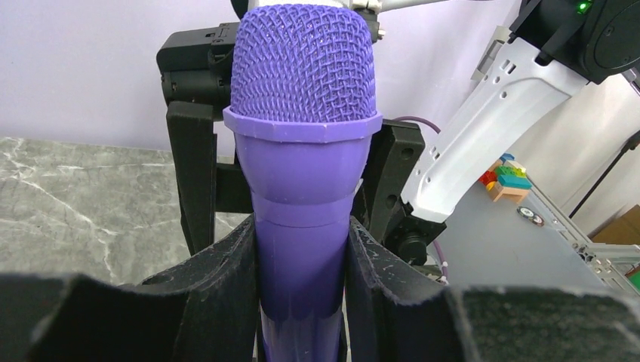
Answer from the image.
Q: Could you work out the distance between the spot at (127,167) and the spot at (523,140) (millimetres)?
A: 1096 millimetres
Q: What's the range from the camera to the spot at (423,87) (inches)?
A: 25.0 inches
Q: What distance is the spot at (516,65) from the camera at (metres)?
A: 0.283 metres
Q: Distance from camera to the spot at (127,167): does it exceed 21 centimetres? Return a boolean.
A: true
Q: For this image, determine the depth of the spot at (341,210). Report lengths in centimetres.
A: 10.3 centimetres
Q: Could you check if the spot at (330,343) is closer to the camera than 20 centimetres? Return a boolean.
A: true
